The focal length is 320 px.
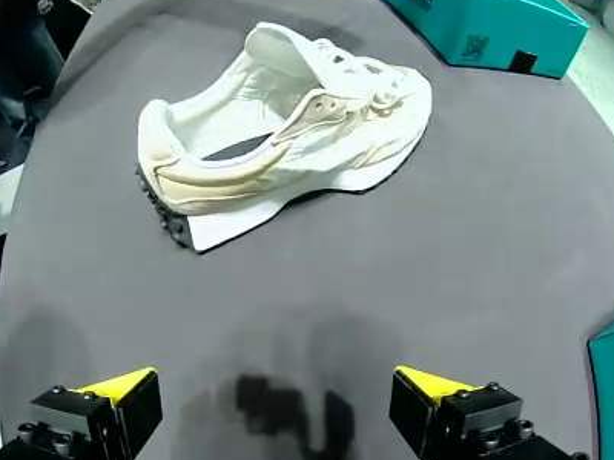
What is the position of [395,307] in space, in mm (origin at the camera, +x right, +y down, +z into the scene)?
(71, 60, 249)

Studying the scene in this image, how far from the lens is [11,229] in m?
0.274

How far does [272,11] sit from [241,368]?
21.25 inches

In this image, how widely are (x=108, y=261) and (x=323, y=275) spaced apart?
0.196m

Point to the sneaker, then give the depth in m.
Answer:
(284, 128), 0.202 m

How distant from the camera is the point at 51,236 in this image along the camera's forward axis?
270 millimetres

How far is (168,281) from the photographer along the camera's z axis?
25.4 centimetres

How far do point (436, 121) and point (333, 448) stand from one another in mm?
346

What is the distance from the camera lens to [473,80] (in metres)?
0.393

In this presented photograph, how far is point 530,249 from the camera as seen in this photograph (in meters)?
0.275

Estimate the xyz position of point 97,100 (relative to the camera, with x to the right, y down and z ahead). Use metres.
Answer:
(-0.290, -0.194, 0.368)

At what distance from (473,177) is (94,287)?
39.0 cm

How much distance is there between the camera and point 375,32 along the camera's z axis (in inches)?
17.18

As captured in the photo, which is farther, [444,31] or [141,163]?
[444,31]

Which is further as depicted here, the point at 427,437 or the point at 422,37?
the point at 422,37

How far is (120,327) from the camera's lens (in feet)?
0.766

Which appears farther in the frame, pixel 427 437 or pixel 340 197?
pixel 340 197

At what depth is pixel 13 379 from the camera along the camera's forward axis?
7.76 inches
